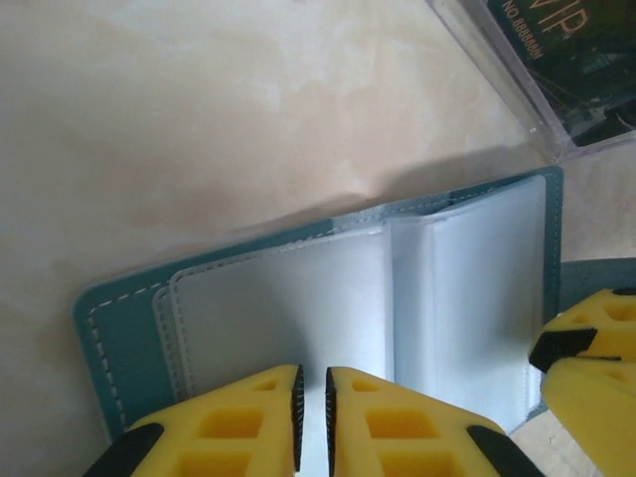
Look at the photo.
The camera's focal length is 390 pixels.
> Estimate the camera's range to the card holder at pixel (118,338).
7.2 centimeters
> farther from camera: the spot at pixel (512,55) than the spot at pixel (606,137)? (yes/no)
No
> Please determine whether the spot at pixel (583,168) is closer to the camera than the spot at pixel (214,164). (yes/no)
No
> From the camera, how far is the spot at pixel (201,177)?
7.9 centimeters
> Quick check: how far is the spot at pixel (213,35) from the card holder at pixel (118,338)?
6.1 centimeters
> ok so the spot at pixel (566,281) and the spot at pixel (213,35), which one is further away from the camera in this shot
The spot at pixel (566,281)
